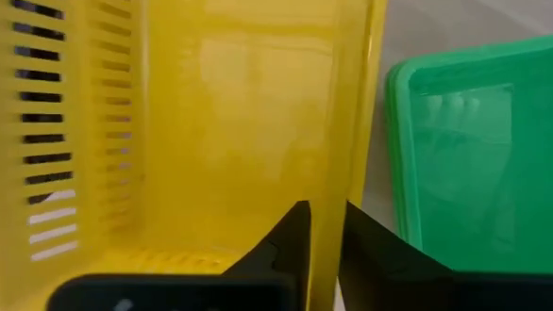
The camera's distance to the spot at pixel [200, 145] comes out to 18 cm.
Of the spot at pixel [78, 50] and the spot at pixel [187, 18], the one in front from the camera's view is the spot at pixel [78, 50].
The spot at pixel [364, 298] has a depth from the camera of 7 cm.
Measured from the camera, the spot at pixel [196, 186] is 18 cm away.
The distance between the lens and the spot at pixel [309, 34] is 16 cm.
